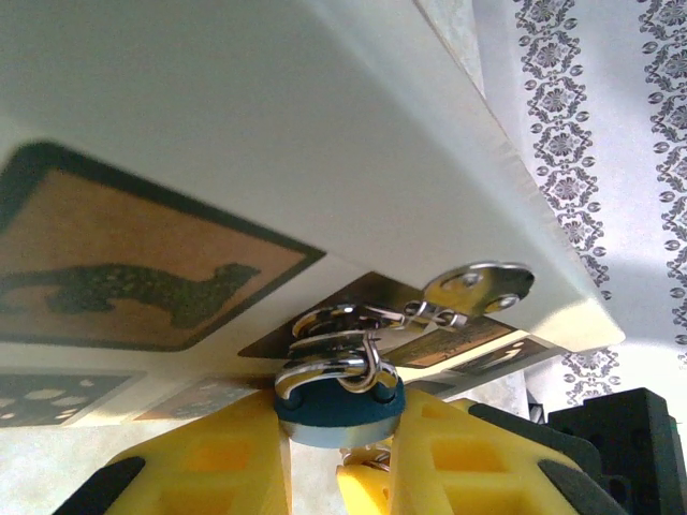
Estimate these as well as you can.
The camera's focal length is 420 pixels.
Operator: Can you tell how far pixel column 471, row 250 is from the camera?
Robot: ~65 millimeters
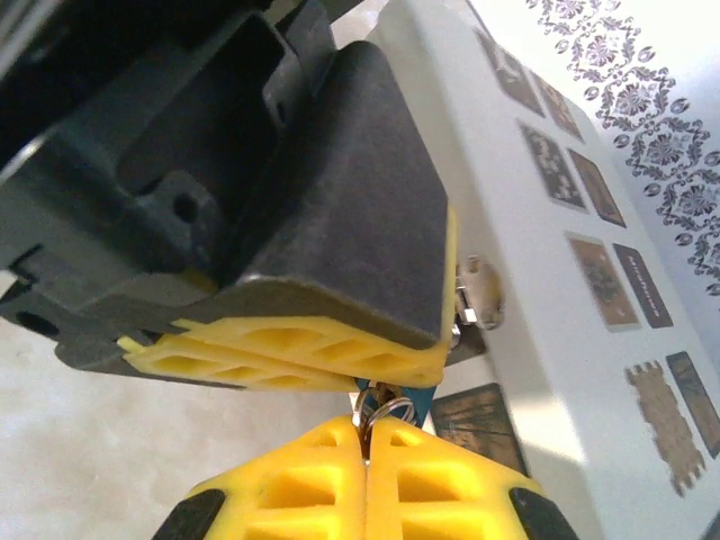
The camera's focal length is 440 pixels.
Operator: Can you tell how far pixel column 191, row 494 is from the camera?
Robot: ~63 millimeters
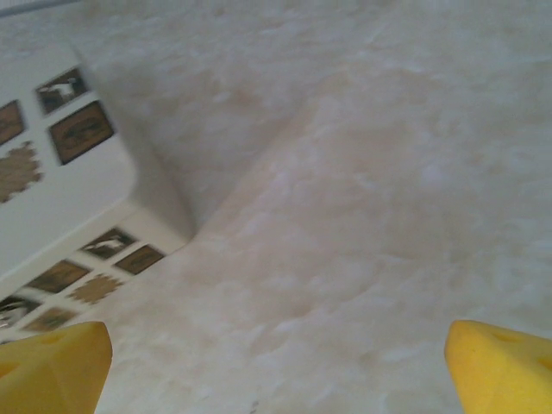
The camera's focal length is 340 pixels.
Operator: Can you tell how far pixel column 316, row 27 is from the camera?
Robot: ~341 millimeters
